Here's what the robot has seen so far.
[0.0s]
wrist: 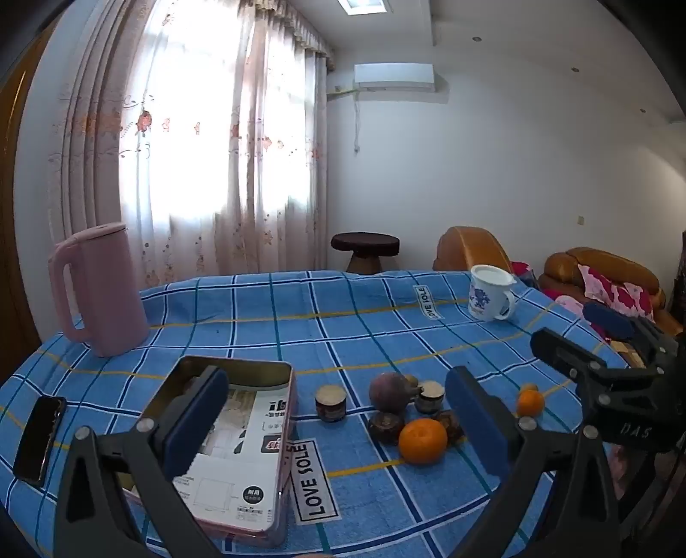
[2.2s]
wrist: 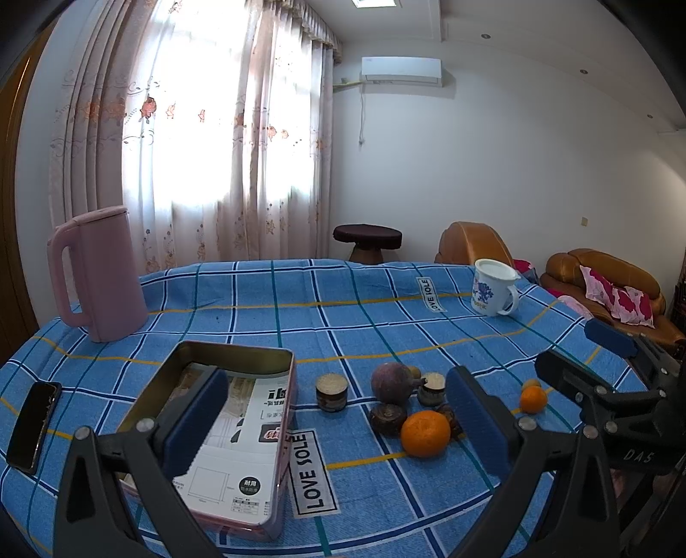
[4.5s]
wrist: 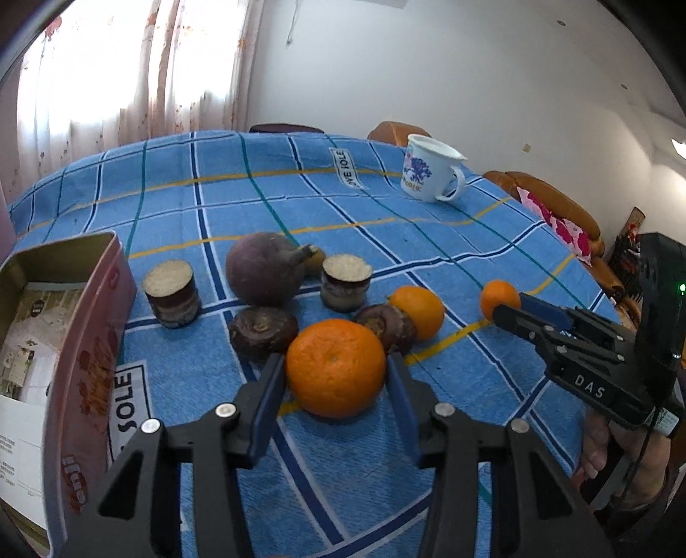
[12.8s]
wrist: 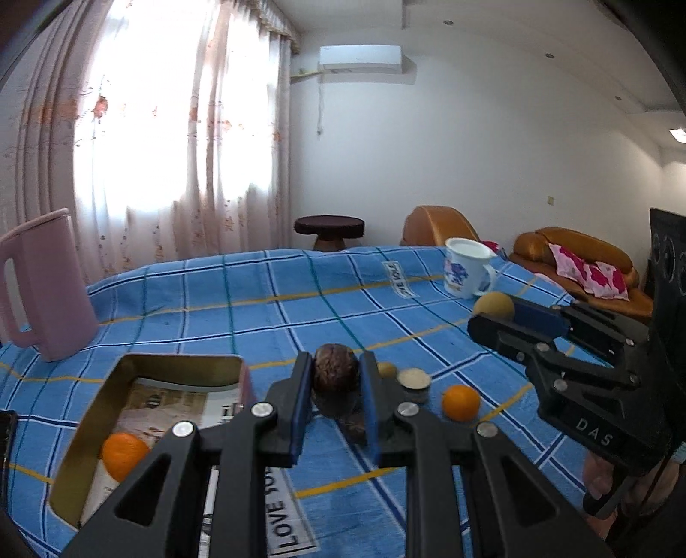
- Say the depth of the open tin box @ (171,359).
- 22 cm
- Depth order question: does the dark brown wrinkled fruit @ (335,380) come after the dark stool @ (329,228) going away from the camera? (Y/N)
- N
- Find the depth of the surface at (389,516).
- 13 cm
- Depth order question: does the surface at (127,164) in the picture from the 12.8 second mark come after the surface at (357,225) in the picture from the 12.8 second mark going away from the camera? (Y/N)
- N
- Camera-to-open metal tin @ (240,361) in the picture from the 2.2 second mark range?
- 29 cm
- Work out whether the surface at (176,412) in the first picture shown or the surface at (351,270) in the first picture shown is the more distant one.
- The surface at (351,270) in the first picture shown
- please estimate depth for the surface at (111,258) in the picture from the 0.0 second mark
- 31 cm
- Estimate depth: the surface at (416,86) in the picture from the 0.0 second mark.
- 187 cm
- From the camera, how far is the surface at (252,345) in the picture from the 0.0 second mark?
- 40 cm
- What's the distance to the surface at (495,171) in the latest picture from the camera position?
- 206 cm
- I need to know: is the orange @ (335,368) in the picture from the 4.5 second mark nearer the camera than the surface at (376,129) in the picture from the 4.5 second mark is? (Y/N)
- Y
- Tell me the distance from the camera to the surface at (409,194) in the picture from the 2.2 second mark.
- 238 cm
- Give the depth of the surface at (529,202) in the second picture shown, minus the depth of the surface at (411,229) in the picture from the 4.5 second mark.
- 168 cm
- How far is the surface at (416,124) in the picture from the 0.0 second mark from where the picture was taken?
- 210 cm
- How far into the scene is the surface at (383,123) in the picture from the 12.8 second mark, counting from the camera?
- 211 cm
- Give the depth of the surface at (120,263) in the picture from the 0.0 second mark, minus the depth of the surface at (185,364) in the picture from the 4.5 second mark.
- 20 cm
